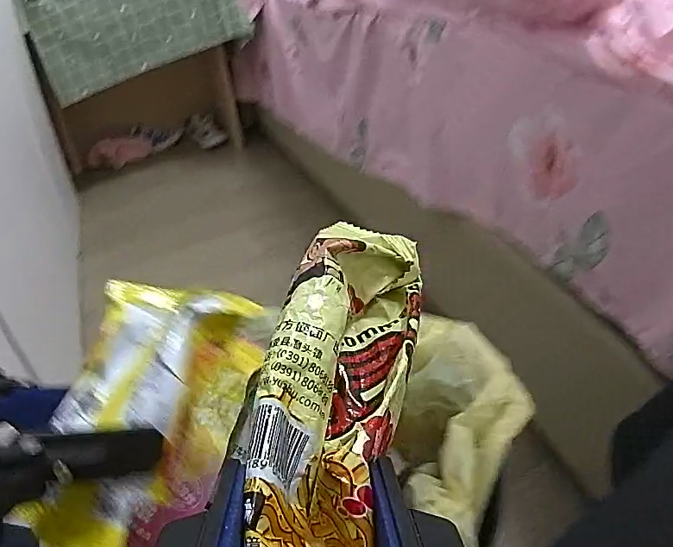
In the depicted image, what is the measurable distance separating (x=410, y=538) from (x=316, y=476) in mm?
31

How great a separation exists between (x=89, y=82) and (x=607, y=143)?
1446mm

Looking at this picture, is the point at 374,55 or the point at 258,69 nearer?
the point at 374,55

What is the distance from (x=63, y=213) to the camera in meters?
1.314

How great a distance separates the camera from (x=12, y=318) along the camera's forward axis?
67.9 centimetres

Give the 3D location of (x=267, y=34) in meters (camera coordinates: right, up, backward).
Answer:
(-0.183, 0.672, -1.380)

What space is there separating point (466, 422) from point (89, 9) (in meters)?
1.555

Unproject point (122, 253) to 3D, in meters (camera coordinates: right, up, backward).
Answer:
(-0.577, 0.065, -1.365)

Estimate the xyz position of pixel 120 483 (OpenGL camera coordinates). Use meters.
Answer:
(-0.075, -0.071, -0.164)

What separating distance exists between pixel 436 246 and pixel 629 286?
432 millimetres

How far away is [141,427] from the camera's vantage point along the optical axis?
0.168 meters

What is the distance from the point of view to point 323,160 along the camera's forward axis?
1.335m

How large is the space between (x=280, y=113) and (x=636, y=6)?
113.2 cm

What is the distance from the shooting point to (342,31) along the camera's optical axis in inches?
37.93

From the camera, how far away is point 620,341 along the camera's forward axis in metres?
0.541

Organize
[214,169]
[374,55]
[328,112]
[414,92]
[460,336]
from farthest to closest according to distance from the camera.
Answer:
[214,169] > [328,112] > [374,55] > [414,92] > [460,336]

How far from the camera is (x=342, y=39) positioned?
3.223 feet

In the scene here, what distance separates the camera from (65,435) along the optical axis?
0.483 ft

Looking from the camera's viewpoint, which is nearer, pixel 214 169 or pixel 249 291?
pixel 249 291

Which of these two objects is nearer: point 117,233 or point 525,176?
point 525,176

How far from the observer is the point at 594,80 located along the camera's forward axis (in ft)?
1.544

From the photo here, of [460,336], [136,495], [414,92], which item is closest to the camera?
[136,495]

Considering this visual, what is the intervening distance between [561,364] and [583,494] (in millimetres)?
206
